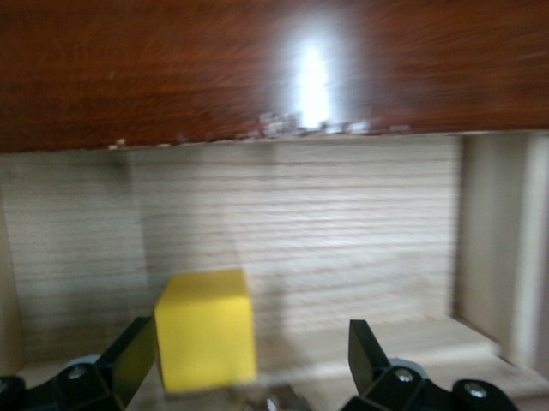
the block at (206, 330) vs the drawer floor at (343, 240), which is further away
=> the drawer floor
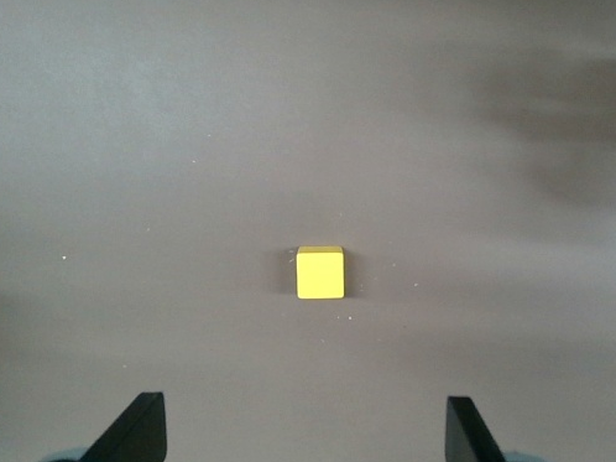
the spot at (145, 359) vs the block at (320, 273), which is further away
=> the spot at (145, 359)
